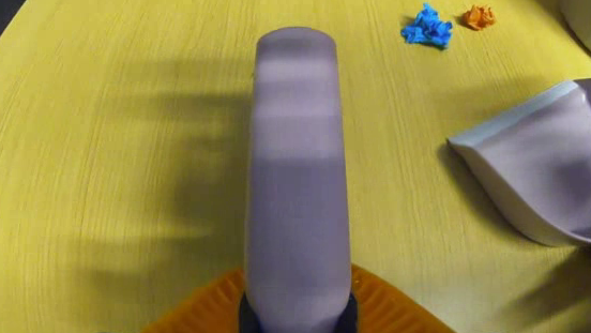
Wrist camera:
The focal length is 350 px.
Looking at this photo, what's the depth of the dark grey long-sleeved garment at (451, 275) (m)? I can't answer that: there isn't a dark grey long-sleeved garment in the photo.
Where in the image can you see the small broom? (296, 171)
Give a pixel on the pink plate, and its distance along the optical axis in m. I don't see the pink plate anywhere in the frame.
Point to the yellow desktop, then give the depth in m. (91, 150), 0.226 metres
